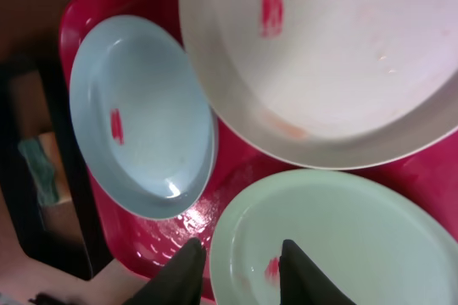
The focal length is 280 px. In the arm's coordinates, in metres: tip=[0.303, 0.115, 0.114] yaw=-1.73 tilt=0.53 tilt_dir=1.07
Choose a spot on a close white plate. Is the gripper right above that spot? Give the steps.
Close white plate: pixel (353, 85)
Spot straight below the gripper: (313, 171)
Gap right in the image ≈ 0.017 m
Gap up in the image ≈ 0.054 m
Image right, in the arm's axes = (cos(yaw), sin(yaw)) = (cos(-1.73), sin(-1.73)) = (-0.159, -0.987)
Image up, in the arm's axes = (-sin(yaw), cos(yaw)) = (0.987, -0.159)
Move = gap right · image right + gap up · image up = 0.017 · (-0.159, -0.987) + 0.054 · (0.987, -0.159) = (0.051, -0.025) m
Target = tip + move = (0.303, 0.115) + (0.051, -0.025) = (0.354, 0.090) m
Length of the move = √(0.051² + (-0.025)²) = 0.057 m
Lined up (within 0.02 m)? 0.057 ≥ 0.02, so no
